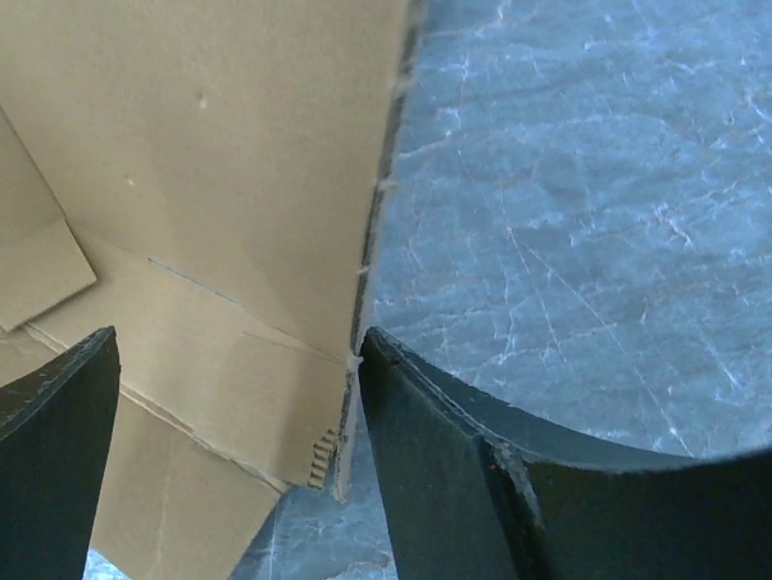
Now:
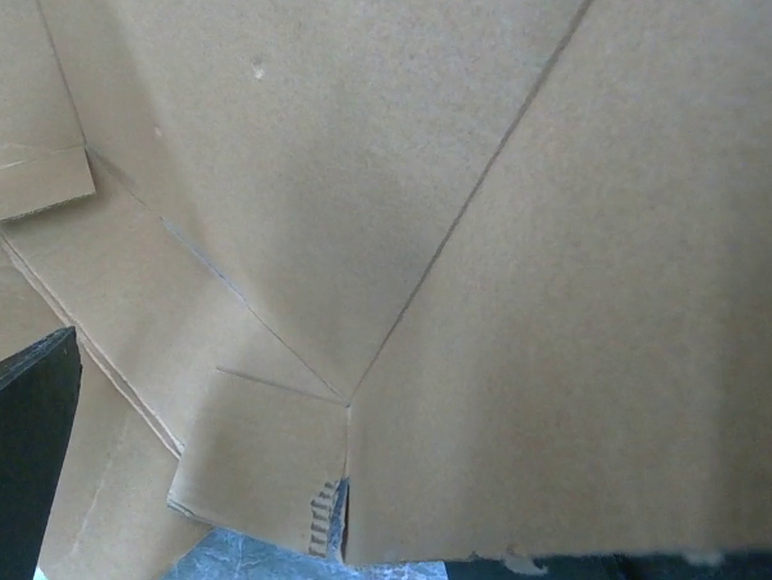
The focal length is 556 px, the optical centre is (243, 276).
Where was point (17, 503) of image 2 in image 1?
on the gripper
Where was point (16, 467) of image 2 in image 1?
on the gripper
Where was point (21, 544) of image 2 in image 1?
on the gripper
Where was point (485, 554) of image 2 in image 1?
on the gripper
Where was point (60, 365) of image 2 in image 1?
on the gripper
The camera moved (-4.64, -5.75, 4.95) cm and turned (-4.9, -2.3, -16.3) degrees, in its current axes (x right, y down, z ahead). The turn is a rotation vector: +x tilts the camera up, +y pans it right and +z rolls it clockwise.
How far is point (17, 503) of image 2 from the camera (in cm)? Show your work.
Same point in image 1: it moves with the camera, so can't triangulate
Depth ≈ 10.7 cm
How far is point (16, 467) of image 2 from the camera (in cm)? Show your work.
Same point in image 1: it moves with the camera, so can't triangulate
Depth ≈ 10.6 cm
